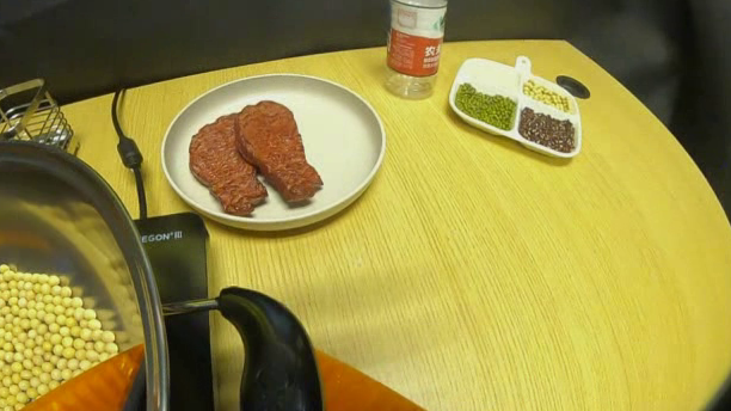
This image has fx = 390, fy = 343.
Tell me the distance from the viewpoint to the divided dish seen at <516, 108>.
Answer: about 41.8 centimetres
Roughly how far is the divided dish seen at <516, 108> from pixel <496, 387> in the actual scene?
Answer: about 32.7 centimetres
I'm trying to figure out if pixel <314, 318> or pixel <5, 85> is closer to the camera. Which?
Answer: pixel <314, 318>
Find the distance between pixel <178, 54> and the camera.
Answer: about 41.5 centimetres
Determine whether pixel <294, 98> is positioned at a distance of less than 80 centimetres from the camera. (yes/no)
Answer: yes
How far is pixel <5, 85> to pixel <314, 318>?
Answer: about 49.6 centimetres
